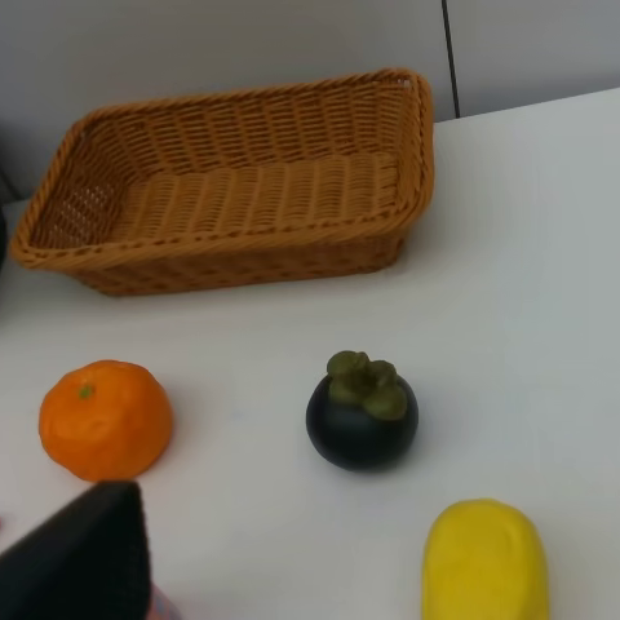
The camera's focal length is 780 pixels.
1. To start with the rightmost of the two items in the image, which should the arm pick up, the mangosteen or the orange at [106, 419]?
The mangosteen
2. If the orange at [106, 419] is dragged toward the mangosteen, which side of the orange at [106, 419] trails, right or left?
Left
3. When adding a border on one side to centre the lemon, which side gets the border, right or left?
Right
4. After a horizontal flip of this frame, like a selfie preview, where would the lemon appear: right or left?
Left
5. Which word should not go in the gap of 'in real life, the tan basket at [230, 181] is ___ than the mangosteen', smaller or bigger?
Smaller
